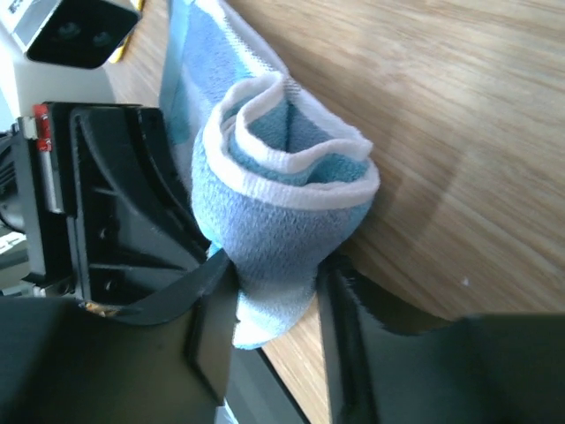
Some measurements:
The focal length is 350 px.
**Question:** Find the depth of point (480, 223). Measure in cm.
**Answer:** Approximately 9.3 cm.

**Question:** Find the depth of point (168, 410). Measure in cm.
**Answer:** Approximately 6.8 cm.

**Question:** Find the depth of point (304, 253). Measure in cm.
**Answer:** Approximately 11.2 cm.

